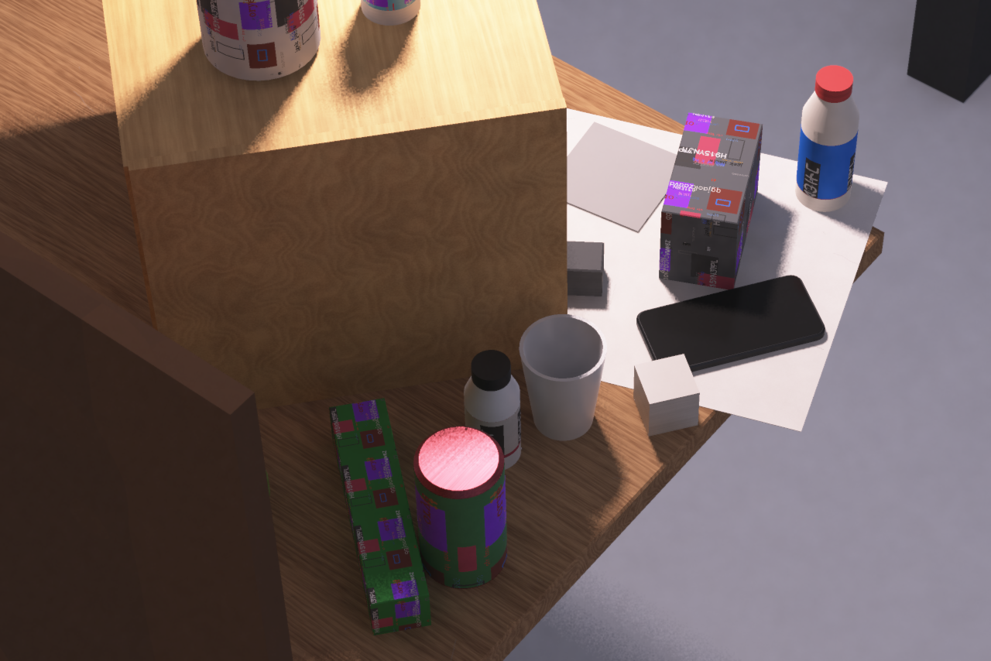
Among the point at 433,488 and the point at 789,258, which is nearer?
the point at 433,488

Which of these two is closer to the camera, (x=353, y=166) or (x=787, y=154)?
(x=353, y=166)

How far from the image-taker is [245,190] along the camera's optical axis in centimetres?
195.8

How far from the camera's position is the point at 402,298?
2079mm

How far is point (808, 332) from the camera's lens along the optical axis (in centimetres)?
217.7

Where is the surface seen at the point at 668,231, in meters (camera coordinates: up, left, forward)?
(0.080, -0.139, 2.182)

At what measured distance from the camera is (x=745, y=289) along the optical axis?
2.209 metres

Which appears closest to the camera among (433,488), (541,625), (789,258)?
(433,488)

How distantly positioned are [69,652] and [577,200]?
628 millimetres

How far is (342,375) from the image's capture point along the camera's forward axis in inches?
84.12

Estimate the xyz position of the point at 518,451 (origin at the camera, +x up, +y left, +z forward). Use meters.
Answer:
(-0.094, -0.018, 2.105)

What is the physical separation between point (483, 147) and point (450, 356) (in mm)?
233

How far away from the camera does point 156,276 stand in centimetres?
201.1

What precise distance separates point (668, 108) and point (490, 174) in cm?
165.6

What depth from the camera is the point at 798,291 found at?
220.6 centimetres

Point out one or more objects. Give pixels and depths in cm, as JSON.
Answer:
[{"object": "bottle", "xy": [828, 142], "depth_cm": 220.9}, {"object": "box", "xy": [710, 201], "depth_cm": 217.1}]

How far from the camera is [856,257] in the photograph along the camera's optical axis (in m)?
2.239

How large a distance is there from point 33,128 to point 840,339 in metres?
1.312
